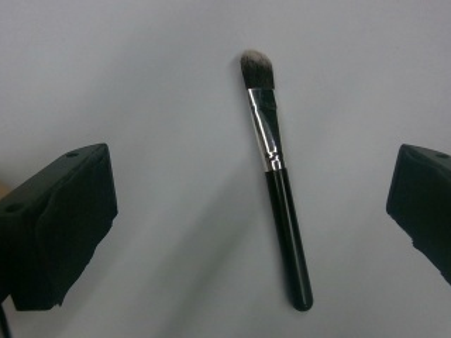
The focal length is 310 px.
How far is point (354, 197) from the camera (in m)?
0.176
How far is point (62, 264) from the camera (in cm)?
6.9
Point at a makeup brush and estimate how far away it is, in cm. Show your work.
Location: (276, 179)
Opposite edges: (253, 51), (305, 311)
Span in the image = √((305 − 253)² + (311 − 51)²) = 265 px
Real span ≈ 14.4 cm
Depth = focal length × real span ÷ span in the image = 310 × 14.4 ÷ 265 = 16.8 cm
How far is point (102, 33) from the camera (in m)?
0.175
